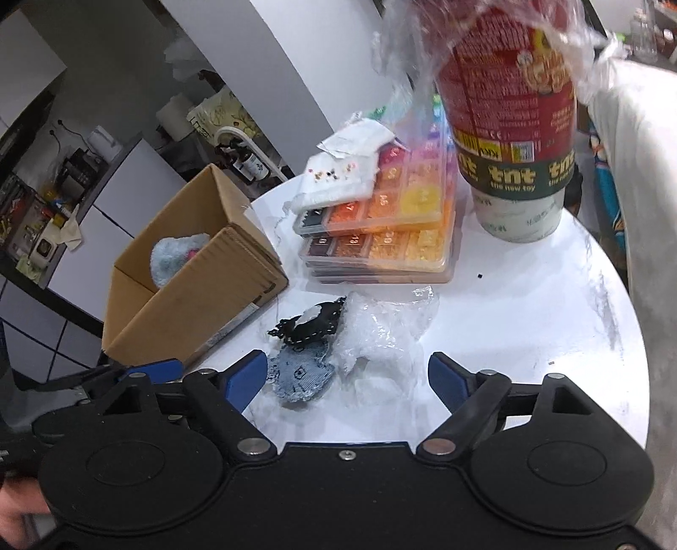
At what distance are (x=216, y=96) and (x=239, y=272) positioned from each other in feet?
3.15

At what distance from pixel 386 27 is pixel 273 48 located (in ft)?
2.30

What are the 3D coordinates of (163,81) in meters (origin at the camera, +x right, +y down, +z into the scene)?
(-1.262, -1.362, 1.571)

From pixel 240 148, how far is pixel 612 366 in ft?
3.70

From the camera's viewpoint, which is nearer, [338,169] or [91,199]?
[338,169]

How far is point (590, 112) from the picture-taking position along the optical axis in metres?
0.75

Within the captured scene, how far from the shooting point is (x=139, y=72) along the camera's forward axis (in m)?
1.48

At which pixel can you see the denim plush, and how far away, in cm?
(298, 375), 23.1 cm

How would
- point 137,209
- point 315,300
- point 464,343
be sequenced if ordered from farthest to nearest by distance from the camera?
point 137,209 → point 315,300 → point 464,343

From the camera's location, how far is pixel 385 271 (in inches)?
9.81

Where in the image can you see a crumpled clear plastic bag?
[381, 334]

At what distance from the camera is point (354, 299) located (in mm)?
241

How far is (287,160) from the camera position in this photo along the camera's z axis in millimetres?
1052

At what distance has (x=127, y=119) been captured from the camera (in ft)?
5.17

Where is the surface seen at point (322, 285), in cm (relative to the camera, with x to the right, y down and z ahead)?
(-2.4, 0.6, 30.0)

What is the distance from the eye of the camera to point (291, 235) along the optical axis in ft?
1.18

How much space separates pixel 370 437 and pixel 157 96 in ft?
8.12

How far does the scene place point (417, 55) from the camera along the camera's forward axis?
5.12 inches

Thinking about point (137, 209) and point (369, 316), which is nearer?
point (369, 316)
